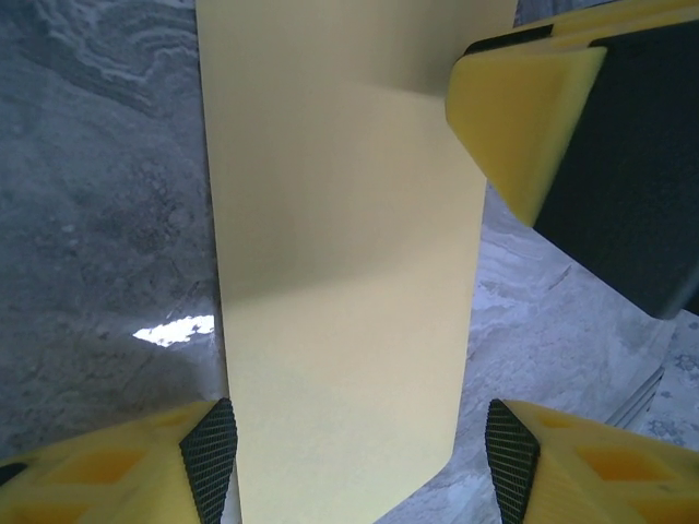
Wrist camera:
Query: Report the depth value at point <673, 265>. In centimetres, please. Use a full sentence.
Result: The distance from the camera to point <673, 265> is 7.9 centimetres.
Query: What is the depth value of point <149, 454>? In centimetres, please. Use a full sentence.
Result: In this image, the depth of point <149, 454> is roughly 6.6 centimetres.
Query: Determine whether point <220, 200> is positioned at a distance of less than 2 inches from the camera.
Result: no
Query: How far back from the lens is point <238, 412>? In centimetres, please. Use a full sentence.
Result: The z-distance from the camera to point <238, 412> is 10.5 centimetres.
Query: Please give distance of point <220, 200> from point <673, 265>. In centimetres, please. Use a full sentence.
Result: The distance from point <220, 200> to point <673, 265> is 8.7 centimetres.
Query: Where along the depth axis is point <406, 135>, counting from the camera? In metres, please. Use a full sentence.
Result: The range from the camera to point <406, 135> is 0.113 metres.
